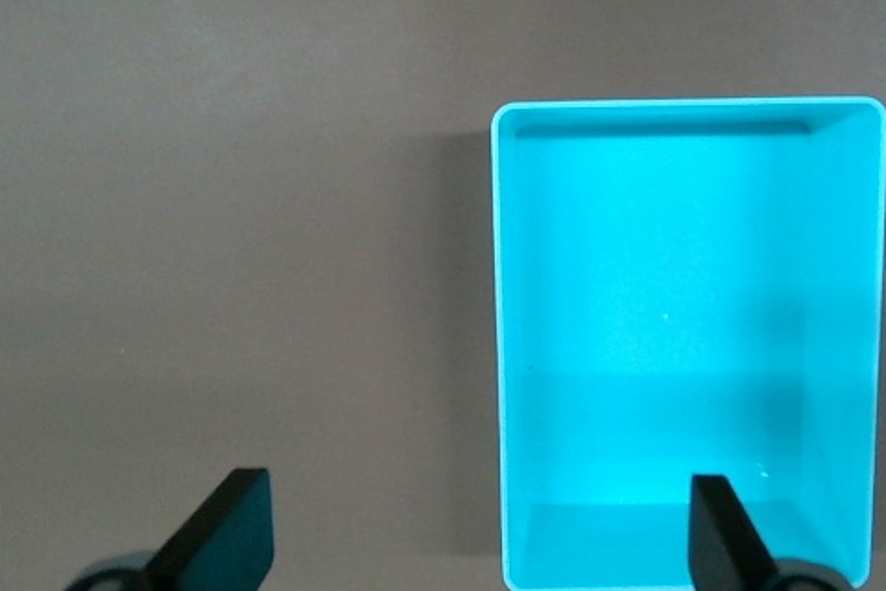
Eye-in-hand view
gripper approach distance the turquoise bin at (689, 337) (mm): 377
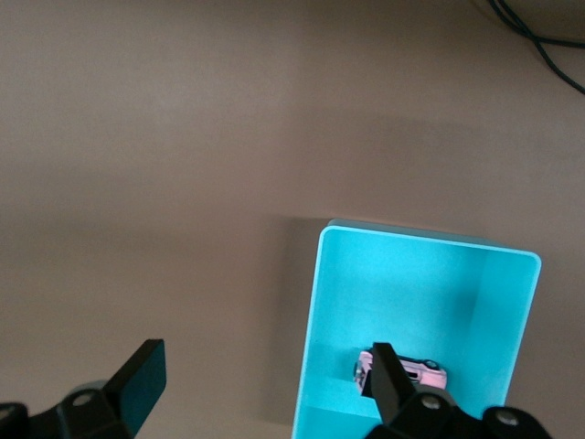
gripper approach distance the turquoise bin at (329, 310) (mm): 340
